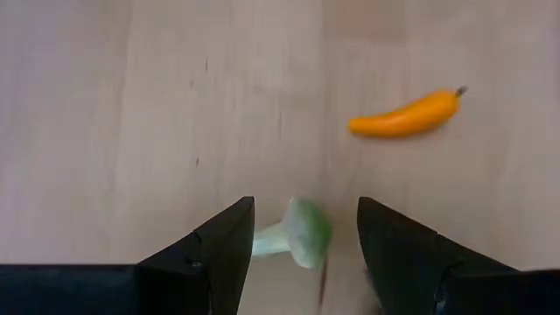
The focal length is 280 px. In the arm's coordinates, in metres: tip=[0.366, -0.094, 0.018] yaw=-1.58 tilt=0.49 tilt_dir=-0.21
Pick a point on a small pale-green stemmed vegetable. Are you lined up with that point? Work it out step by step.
Small pale-green stemmed vegetable: at (301, 232)
Spot straight below the gripper: (305, 208)
Offset right in the image ≈ -0.002 m
Offset up in the image ≈ -0.009 m
Image right, in the arm's axes = (cos(yaw), sin(yaw)) = (cos(-1.58), sin(-1.58)) = (-0.009, -1.000)
Image up, in the arm's axes = (-sin(yaw), cos(yaw)) = (1.000, -0.009)
Move = offset right × image right + offset up × image up = -0.002 × (-0.009, -1.000) + (-0.009) × (1.000, -0.009) = (-0.009, 0.002) m
New position = tip + move = (0.366, -0.094) + (-0.009, 0.002) = (0.357, -0.092) m
Distance to move = √((-0.009)² + 0.002²) = 0.009 m
Lined up (within 0.02 m)? 0.009 < 0.02, so yes
